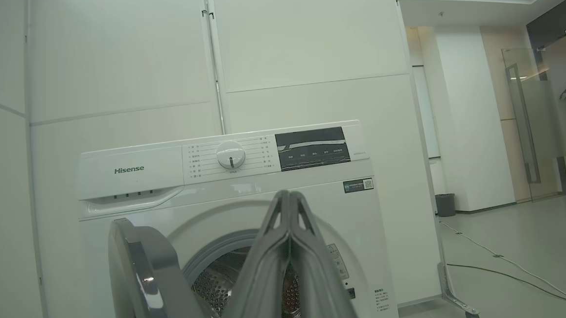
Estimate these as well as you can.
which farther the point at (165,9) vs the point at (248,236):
the point at (165,9)
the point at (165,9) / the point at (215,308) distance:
46.6 inches
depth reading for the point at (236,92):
41.6 inches
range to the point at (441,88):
116.4 inches
